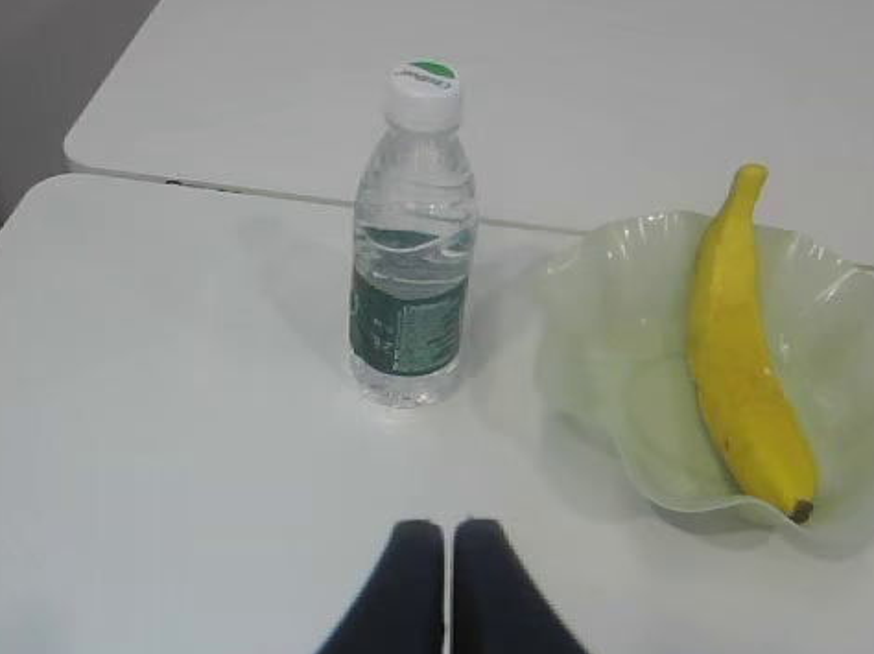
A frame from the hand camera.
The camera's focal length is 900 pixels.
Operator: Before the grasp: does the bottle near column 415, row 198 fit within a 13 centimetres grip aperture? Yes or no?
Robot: yes
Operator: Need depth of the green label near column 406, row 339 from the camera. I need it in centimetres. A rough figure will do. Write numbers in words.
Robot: forty-three centimetres
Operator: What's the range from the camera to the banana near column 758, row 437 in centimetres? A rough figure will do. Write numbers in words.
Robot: forty-two centimetres
